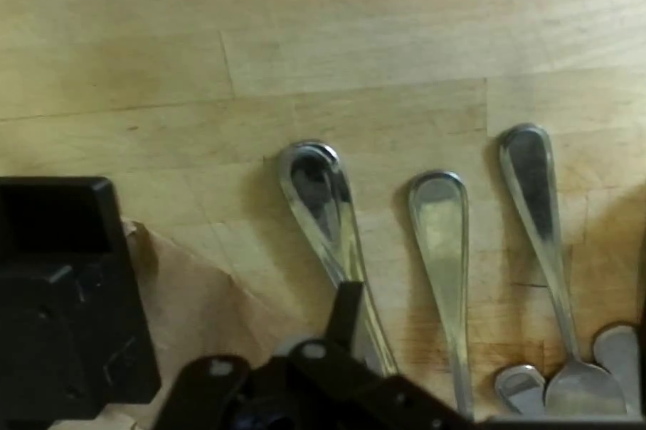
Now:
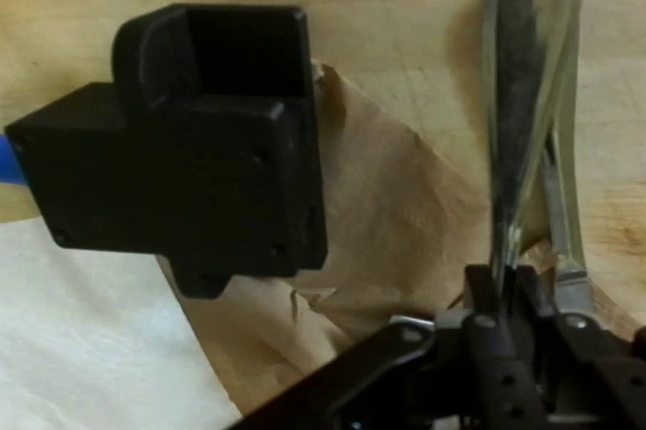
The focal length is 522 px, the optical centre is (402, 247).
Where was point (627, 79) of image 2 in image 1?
[403, 224]
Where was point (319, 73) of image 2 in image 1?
[131, 228]
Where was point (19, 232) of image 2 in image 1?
out of view
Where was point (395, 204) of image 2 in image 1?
[218, 338]
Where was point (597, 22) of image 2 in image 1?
[366, 180]
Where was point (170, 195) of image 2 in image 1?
out of view
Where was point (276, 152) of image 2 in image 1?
[59, 309]
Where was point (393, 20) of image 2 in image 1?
[191, 184]
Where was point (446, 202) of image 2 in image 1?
[260, 335]
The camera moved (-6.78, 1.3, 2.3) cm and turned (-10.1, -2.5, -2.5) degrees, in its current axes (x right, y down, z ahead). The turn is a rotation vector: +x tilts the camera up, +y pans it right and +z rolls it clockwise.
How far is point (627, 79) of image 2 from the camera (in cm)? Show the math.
In image 1: (403, 224)
Lens distortion: small
Without the rotation = (403, 224) rotated by (10.1, 2.5, 2.5) degrees = (429, 131)
Shift in x = 429 - 627 = -198 px
Pixels from centre = 429 - 402 = 27 px
Depth = (focal length * move right - pixels from centre * move ahead) / shift = (522 * (-6.78) - 27 * 2.3) / (-198) = (-3539.16 - 62.1) / (-198) = -3601.26 / (-198) = 18.2 cm
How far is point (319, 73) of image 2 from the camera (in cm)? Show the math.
In image 1: (131, 228)
Lens distortion: small
Without the rotation = (131, 228) rotated by (10.1, 2.5, 2.5) degrees = (156, 124)
Shift in x = 156 - 319 = -163 px
Pixels from centre = 156 - 402 = -246 px
Depth = (focal length * move right - pixels from centre * move ahead) / shift = (522 * (-6.78) - (-246) * 2.3) / (-163) = (-3539.16 - (-565.8)) / (-163) = -2973.36 / (-163) = 18.2 cm
